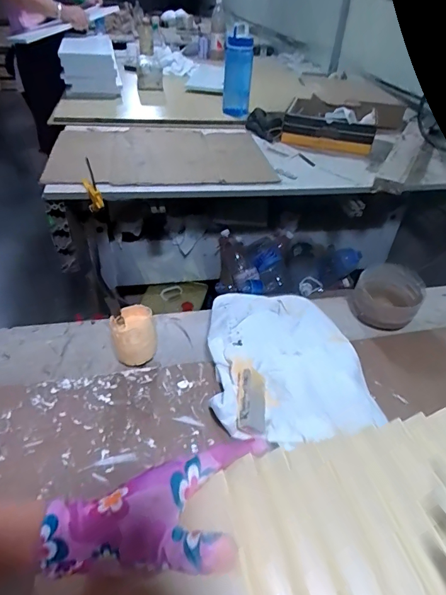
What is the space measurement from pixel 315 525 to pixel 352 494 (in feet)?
0.123

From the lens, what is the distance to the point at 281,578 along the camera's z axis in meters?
0.292

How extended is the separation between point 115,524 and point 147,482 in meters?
0.036

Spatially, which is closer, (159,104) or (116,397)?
(116,397)

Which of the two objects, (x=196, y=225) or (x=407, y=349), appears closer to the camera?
(x=407, y=349)

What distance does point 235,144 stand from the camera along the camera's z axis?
123.6cm

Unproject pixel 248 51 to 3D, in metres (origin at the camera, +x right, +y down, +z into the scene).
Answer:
(0.096, -0.924, 1.498)

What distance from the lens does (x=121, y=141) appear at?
4.551 feet

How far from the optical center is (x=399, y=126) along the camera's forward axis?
1558mm

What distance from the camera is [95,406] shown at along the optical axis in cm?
49.3

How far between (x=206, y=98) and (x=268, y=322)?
177.6 centimetres

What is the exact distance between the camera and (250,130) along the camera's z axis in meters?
1.461

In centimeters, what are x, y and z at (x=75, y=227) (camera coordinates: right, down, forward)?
(-52.2, -24.8, 140.5)

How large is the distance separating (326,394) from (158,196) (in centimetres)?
76.7

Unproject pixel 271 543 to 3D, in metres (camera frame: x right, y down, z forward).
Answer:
(0.037, 0.188, 0.304)

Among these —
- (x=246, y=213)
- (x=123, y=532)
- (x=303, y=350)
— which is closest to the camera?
(x=123, y=532)

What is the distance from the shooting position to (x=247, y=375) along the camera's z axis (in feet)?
1.561

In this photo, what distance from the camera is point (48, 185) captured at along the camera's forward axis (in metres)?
1.030

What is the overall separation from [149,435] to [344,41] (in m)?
2.586

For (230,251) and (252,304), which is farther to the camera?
(230,251)

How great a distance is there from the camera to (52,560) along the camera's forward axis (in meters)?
0.269

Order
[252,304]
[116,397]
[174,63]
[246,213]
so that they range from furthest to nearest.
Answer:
1. [174,63]
2. [246,213]
3. [252,304]
4. [116,397]

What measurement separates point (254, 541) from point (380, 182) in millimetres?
1056
